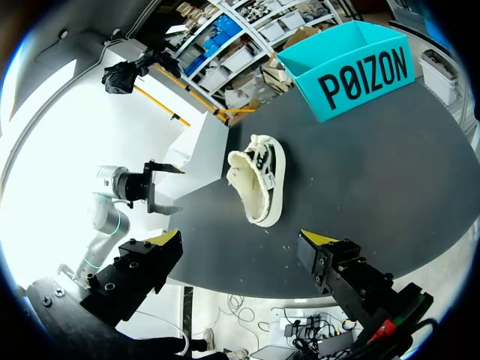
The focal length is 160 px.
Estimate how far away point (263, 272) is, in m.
0.304
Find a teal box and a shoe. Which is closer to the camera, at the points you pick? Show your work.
Teal box: at (343, 67), depth ≈ 23.4 cm
Shoe: at (262, 183), depth ≈ 32.9 cm
Comparison: 23.4 < 32.9
Closer: teal box
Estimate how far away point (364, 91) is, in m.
0.267
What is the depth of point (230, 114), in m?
2.430
